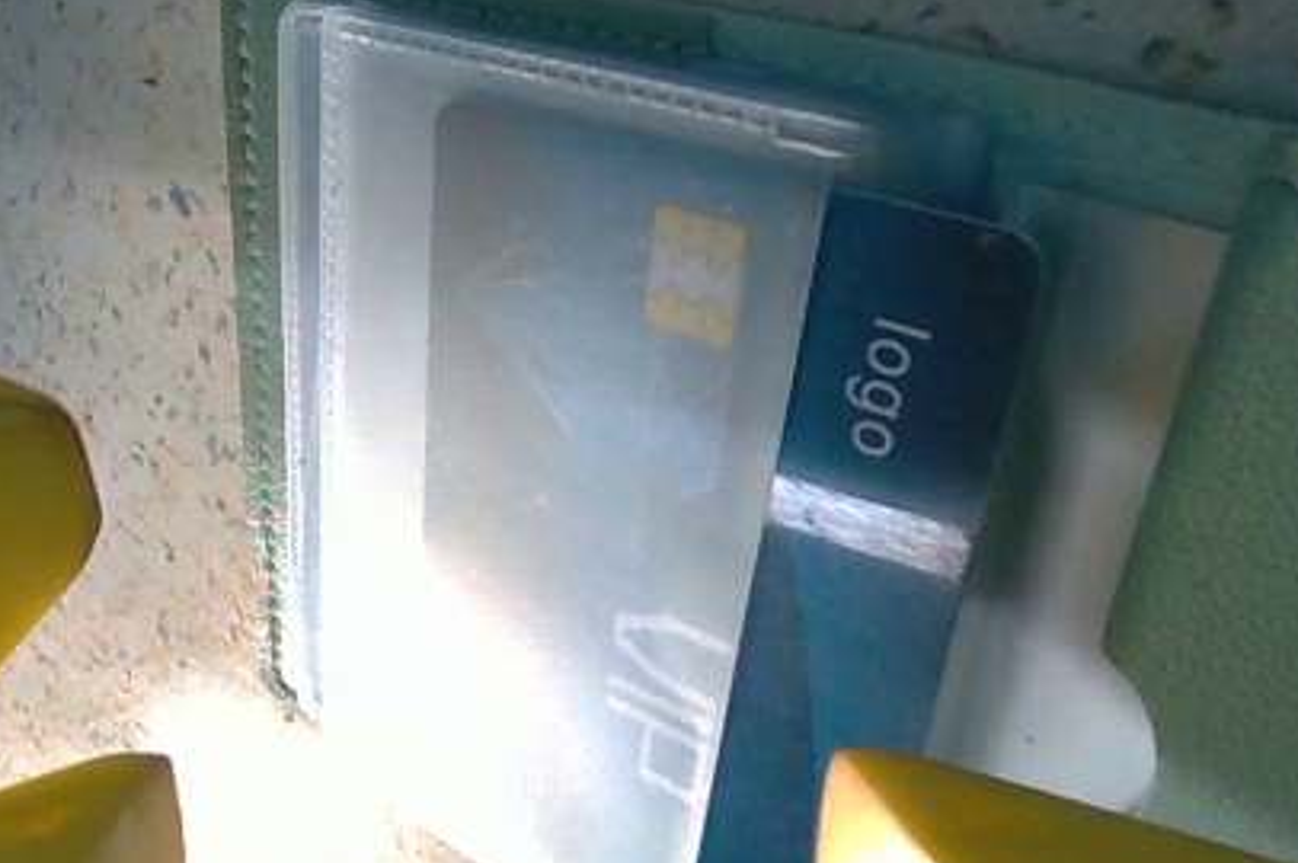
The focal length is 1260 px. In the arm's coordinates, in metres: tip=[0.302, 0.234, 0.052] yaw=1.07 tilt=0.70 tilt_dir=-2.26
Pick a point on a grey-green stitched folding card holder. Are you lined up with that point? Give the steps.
Grey-green stitched folding card holder: at (257, 212)
Where the gripper would land if lowered straight down: (709, 640)
Offset right in the picture ≈ -0.066 m
Offset up in the picture ≈ 0.030 m
Picture right, in the arm's axes = (cos(yaw), sin(yaw)) = (cos(1.07), sin(1.07)) = (0.480, 0.877)
Picture up, in the arm's axes = (-sin(yaw), cos(yaw)) = (-0.877, 0.480)
Move = offset right × picture right + offset up × picture up = -0.066 × (0.480, 0.877) + 0.030 × (-0.877, 0.480) = (-0.058, -0.043) m
New position = tip + move = (0.302, 0.234) + (-0.058, -0.043) = (0.244, 0.191) m
Distance to move = √((-0.058)² + (-0.043)²) = 0.072 m
Lined up (within 0.02 m)? 0.072 ≥ 0.02, so no
